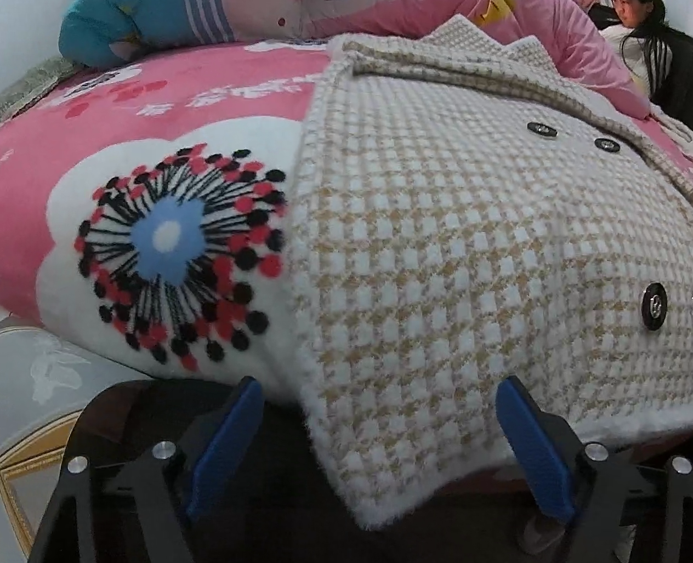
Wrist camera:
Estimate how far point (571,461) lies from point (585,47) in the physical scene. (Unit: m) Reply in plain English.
Around 0.914 m.
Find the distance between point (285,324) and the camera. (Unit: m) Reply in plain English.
It's 0.152 m away.
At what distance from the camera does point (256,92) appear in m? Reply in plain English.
0.266 m from the camera.
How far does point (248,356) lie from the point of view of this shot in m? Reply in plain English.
0.158 m from the camera.
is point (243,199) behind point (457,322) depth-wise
Yes.
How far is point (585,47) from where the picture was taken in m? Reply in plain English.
Looks like 0.510 m.
